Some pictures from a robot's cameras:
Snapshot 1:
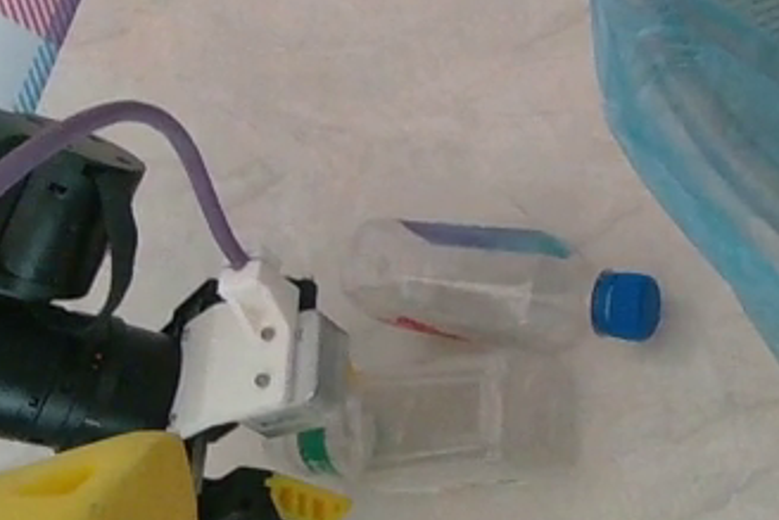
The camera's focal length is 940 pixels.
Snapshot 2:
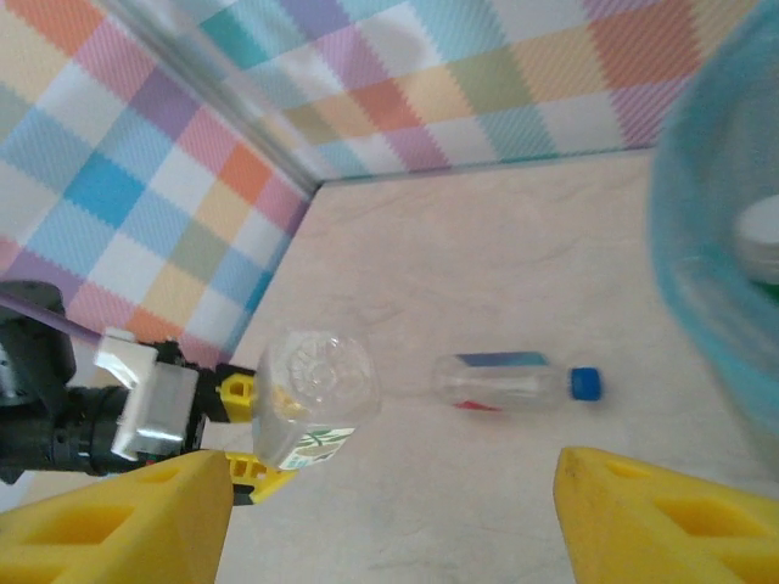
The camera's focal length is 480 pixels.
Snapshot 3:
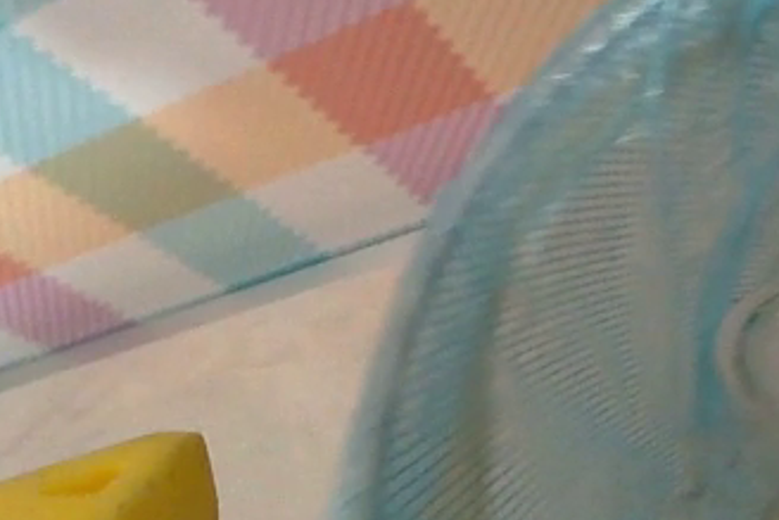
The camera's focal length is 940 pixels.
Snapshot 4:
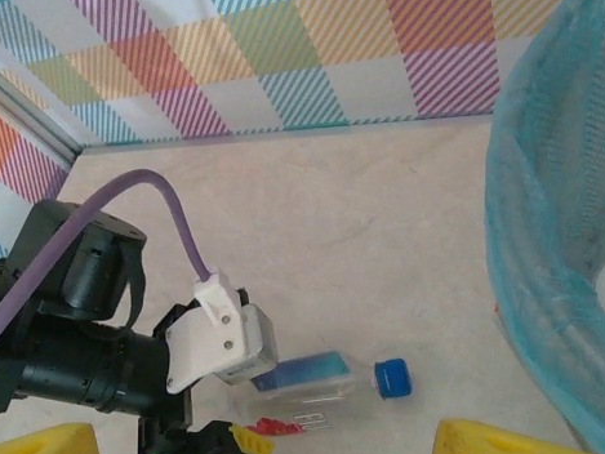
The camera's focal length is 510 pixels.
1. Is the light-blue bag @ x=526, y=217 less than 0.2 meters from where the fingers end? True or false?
True
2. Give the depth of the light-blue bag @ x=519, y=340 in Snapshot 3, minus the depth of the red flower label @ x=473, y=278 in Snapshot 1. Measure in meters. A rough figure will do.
-0.23 meters
